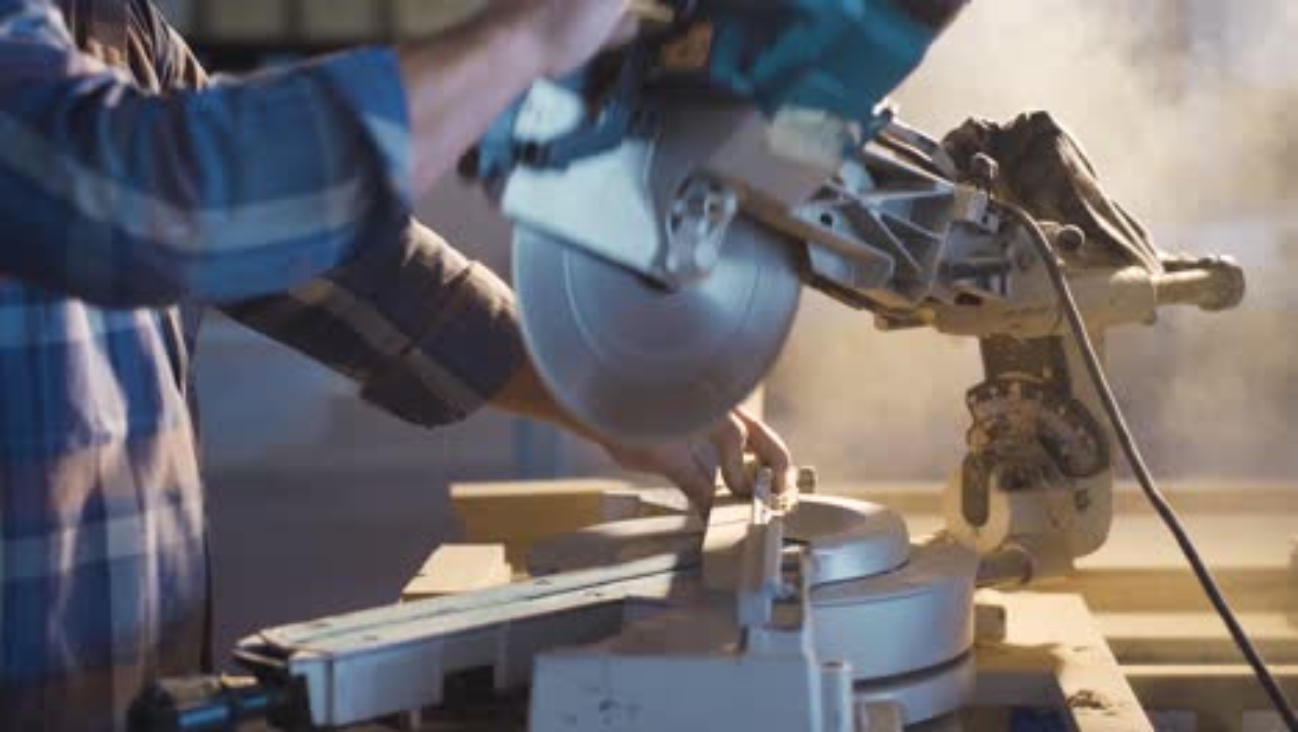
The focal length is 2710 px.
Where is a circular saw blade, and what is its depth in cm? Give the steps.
Position in the image: (653, 334)
Edge pixels: (525, 336), (789, 328)
Apparent span = √((789 − 525)² + (336 − 328)²) = 264 px
True span ≈ 24.0 cm
Depth = focal length × true span / apparent span = 2710 × 24.0 / 264 = 246.4 cm
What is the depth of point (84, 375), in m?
2.516
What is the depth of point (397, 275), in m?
2.873
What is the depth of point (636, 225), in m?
2.373
